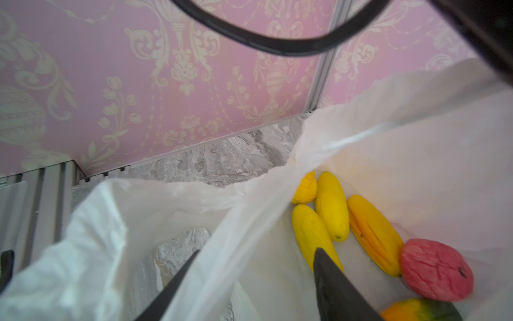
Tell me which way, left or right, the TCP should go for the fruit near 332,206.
Right.
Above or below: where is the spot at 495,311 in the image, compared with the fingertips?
Below.
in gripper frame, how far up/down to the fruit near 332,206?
Down: 126 millimetres.
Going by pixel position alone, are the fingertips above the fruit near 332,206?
No.
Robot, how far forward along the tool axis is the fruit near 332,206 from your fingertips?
Approximately 186 millimetres.
